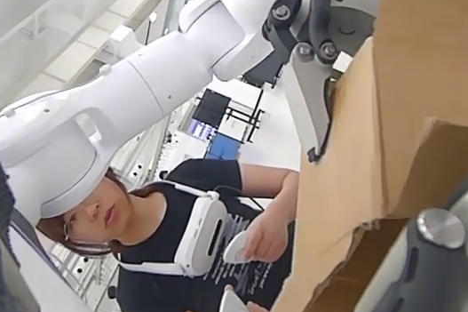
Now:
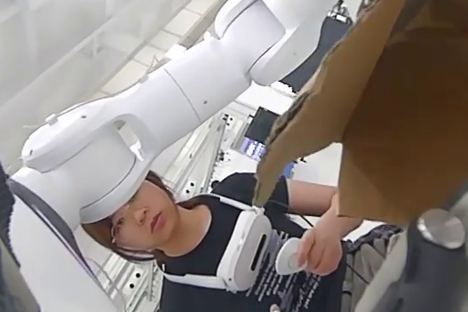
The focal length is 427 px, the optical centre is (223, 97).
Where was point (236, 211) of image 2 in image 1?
[192, 197]
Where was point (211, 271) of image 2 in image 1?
[168, 258]
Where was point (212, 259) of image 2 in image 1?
[169, 246]
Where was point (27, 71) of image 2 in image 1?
out of view
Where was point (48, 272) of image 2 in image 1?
hidden
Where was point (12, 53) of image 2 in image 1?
out of view
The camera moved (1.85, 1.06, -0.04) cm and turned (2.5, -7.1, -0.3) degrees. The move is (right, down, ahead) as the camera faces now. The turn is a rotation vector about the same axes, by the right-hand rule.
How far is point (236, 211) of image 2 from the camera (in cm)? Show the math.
Match in image 1: (192, 197)
Lens distortion: small
With the camera's turn undone = (192, 197) rotated by (-2.5, 7.1, 0.3) degrees = (244, 217)
Shift in x = 244 - 236 = 8 px, too small to triangulate
Depth ≈ 88.9 cm
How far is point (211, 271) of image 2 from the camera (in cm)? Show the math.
Match in image 1: (168, 258)
Lens distortion: small
With the camera's turn undone = (168, 258) rotated by (-2.5, 7.1, 0.3) degrees = (220, 278)
Shift in x = 220 - 211 = 9 px, too small to triangulate
Depth ≈ 86.2 cm
